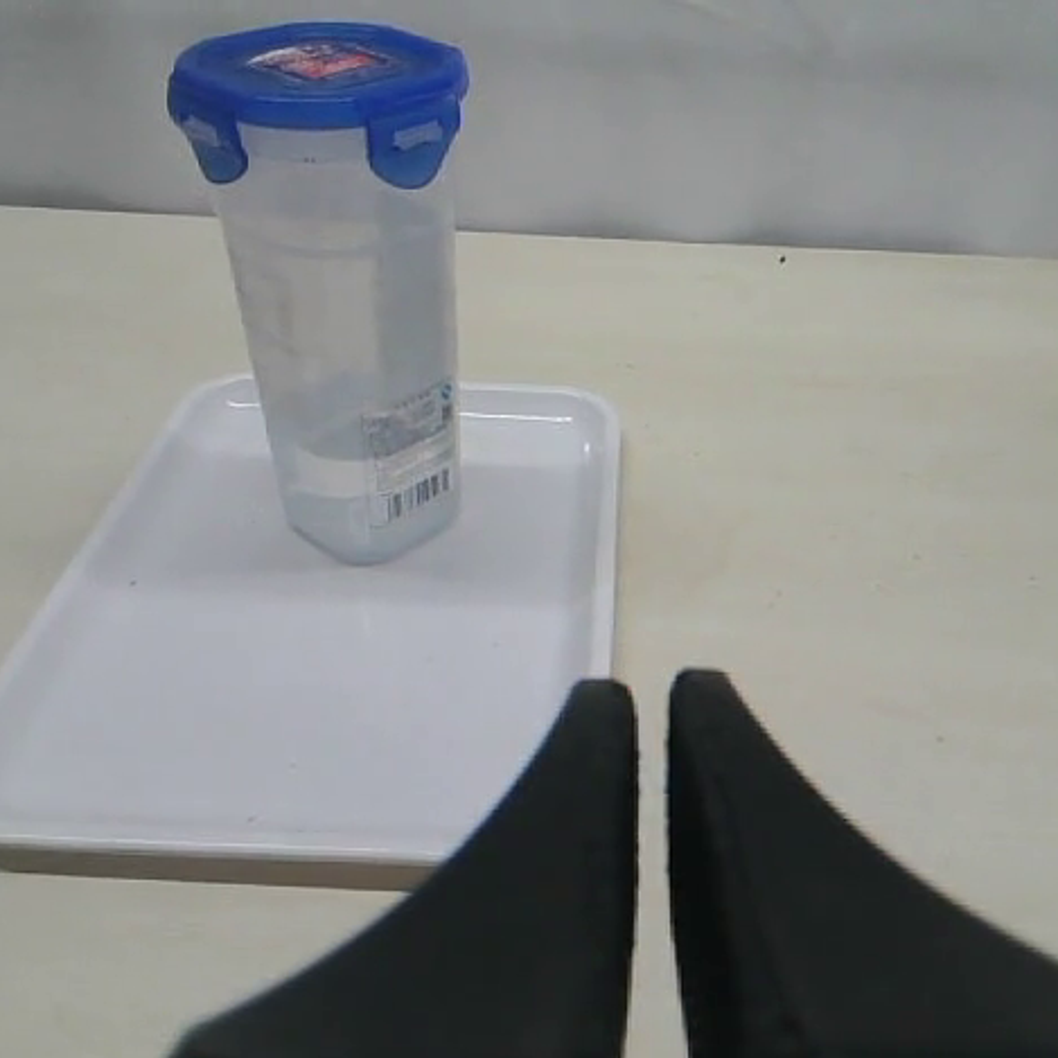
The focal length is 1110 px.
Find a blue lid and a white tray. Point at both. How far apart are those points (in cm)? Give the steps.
Blue lid: pixel (314, 82), depth ≈ 32.3 cm
White tray: pixel (136, 720), depth ≈ 36.5 cm
Difference across the image ≈ 20.5 cm
Depth difference = 36.5 − 32.3 = 4.2 cm
Total distance = √(difference across the image² + depth difference²) = √(20.5² + 4.2²) = 20.9 cm
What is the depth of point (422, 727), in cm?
36.9
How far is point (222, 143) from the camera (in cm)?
32.1
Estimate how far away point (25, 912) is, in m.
0.31
